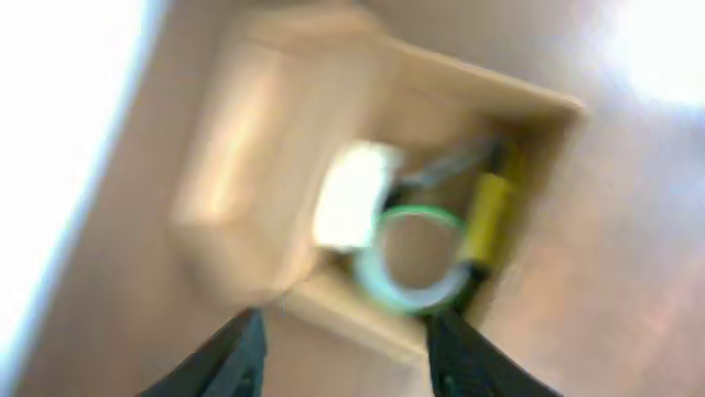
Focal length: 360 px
The estimated length of the white roll at pixel <355, 196> is 9.3 cm.
Measured from the camera, the farther of the box at pixel <277, 165> and the white roll at pixel <355, 196> is the box.
Along the camera's viewing axis, the green roll at pixel <413, 259> is 34.6 cm out.
The real width of the white roll at pixel <355, 196> is roughly 5.2 cm.
